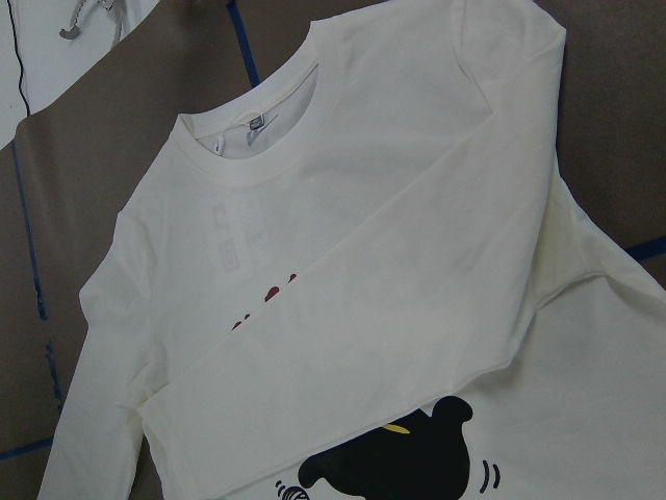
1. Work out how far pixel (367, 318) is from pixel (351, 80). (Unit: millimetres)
194
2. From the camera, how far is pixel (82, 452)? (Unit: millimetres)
551
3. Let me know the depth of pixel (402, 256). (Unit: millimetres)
366
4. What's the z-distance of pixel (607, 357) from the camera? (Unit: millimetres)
298
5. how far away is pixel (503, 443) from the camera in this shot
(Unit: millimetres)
326
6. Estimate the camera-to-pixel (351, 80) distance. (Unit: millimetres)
397
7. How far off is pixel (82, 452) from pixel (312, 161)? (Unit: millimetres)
433
